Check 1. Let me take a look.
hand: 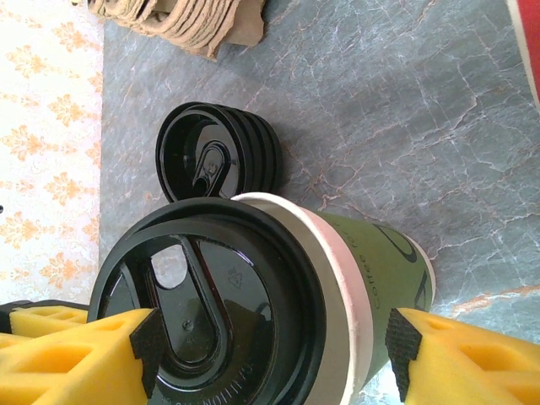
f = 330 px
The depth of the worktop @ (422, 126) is 19 centimeters.
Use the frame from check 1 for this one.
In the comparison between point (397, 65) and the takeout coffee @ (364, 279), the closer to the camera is the takeout coffee @ (364, 279).
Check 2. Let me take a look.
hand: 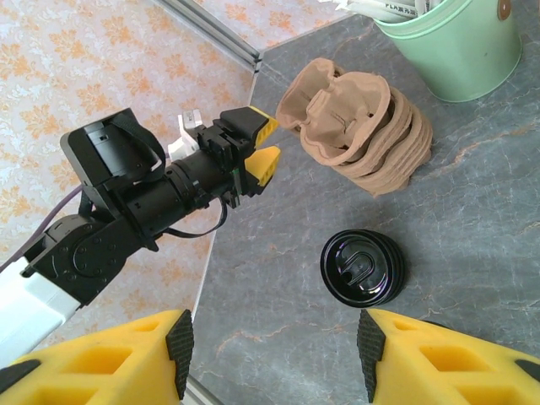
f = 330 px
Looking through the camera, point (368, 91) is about 35 centimeters away.
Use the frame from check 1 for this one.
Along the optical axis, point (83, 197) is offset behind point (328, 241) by 50 centimeters.
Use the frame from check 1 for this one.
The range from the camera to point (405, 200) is 19 centimeters.
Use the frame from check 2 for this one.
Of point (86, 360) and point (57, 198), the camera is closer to point (86, 360).
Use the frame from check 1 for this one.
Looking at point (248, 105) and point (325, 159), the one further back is point (248, 105).
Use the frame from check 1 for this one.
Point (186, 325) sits 11 centimeters from the camera.
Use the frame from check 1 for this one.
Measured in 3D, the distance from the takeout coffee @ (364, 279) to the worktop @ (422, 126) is 12 centimeters.
